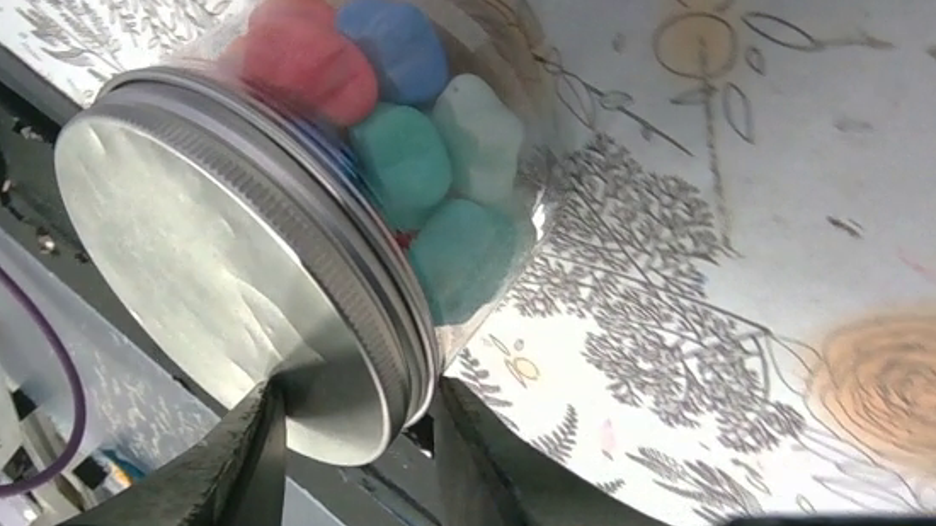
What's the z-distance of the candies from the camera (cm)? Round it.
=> Roughly 12 cm
